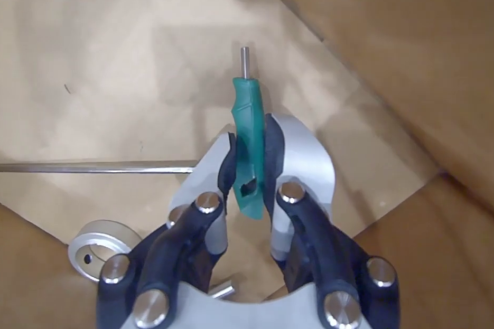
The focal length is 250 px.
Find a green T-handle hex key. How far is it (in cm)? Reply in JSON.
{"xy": [247, 111], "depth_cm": 11.9}
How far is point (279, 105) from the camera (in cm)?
13.6
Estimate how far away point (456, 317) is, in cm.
9.4
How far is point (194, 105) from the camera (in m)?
0.136
